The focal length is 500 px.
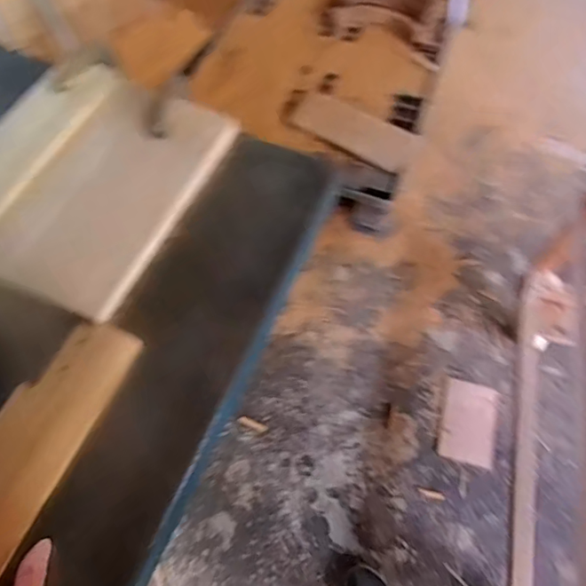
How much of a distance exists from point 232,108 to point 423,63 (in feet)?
2.54

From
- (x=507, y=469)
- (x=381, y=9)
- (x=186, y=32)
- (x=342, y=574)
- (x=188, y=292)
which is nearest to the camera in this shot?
(x=188, y=292)

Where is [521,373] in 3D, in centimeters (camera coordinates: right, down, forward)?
(65.7, 23.1, 145.1)

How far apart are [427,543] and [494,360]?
55.6 cm

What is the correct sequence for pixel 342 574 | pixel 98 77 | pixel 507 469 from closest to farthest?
pixel 98 77, pixel 342 574, pixel 507 469

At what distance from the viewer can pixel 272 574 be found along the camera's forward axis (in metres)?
1.23

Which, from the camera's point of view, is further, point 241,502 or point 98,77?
point 241,502

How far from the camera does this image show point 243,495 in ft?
4.29

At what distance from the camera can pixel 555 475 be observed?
4.475ft

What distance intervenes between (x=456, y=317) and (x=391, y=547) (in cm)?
70.5

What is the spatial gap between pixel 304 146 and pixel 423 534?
4.025 feet

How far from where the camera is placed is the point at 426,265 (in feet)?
5.53

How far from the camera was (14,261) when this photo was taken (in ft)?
1.85

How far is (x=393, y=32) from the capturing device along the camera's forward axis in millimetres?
1972

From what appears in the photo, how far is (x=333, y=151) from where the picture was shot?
5.371 ft

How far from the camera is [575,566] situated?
1.27 meters

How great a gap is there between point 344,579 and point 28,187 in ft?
3.54

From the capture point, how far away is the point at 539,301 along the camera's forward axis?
1.46 metres

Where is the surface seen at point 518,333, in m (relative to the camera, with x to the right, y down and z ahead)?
(0.689, 0.124, 1.545)

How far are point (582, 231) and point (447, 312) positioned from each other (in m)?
0.52

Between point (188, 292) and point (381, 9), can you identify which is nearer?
point (188, 292)

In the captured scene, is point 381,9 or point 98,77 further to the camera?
point 381,9

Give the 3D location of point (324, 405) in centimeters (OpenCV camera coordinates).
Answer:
(9.0, 32.0, 143.8)
